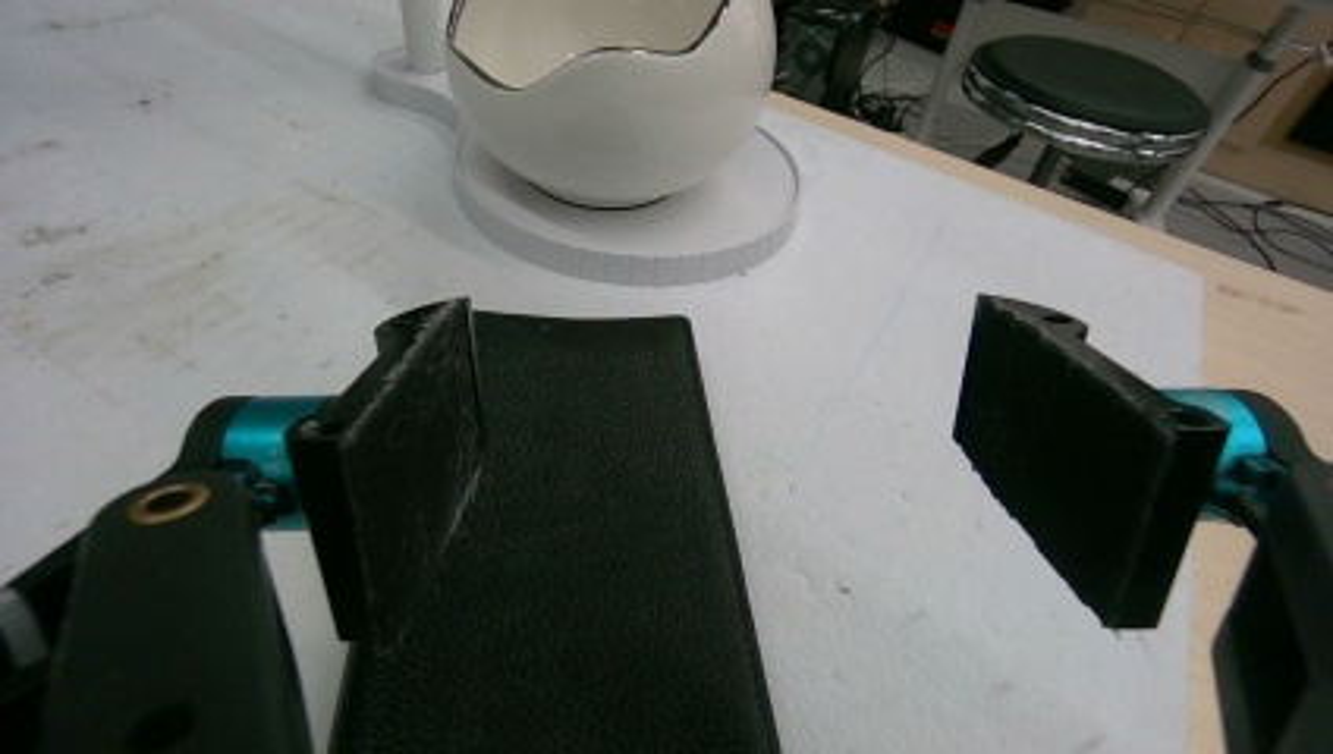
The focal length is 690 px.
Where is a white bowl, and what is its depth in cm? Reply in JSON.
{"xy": [608, 86], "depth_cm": 22.9}
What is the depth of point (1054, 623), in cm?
19.4
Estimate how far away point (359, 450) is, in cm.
7.2
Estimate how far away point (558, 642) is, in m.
0.160
